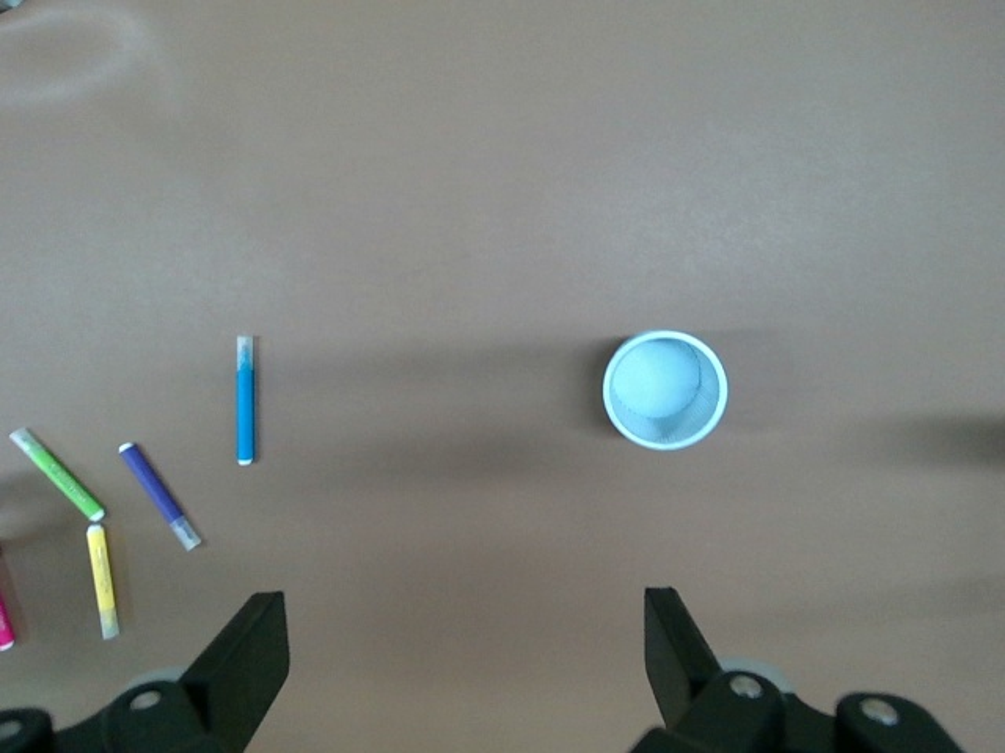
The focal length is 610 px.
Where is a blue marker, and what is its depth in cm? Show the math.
Location: (245, 344)
Edges: (245, 336), (245, 465)
Apparent span = 465 - 336 = 129 px
Actual span ~ 13.1 cm
Distance = focal length * actual span / apparent span = 610 * 13.1 / 129 = 61.9 cm
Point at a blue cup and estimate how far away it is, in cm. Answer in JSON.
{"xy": [665, 380], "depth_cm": 53.1}
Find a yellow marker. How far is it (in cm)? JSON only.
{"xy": [96, 534], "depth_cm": 66.1}
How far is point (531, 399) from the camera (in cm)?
56.5
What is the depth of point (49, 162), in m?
0.612
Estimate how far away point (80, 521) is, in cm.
67.1
